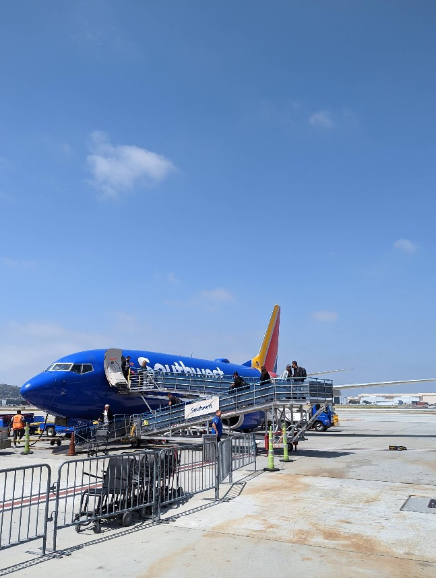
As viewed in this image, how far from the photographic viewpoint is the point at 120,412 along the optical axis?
24597 millimetres

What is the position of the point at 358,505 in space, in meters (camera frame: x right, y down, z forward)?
(3.06, 4.74, 10.62)

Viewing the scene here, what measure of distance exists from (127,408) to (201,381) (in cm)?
453

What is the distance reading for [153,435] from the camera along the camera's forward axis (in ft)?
77.2

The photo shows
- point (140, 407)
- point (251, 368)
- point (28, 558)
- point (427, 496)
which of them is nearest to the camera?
point (28, 558)

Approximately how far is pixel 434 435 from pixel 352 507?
27191 millimetres

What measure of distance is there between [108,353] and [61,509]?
1428cm

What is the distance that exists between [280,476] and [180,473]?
2.98m

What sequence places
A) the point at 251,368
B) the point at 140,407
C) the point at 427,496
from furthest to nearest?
the point at 251,368, the point at 140,407, the point at 427,496

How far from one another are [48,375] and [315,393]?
1178 cm

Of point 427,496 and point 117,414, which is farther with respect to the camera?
point 117,414

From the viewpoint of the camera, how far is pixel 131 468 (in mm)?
9183

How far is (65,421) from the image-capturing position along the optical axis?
2407cm

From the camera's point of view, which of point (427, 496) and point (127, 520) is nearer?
point (127, 520)

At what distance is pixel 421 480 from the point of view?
14.0 metres

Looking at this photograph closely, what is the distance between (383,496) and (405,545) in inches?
155

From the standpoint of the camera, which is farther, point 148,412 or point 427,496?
point 148,412

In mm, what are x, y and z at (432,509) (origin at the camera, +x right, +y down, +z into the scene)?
(4507, 4661, 10265)

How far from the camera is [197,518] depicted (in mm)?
9404

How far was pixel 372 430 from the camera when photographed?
127ft

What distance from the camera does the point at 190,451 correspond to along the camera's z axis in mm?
15516

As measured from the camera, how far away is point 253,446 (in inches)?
656

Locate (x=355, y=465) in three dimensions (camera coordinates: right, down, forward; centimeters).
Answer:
(476, 618, 1697)
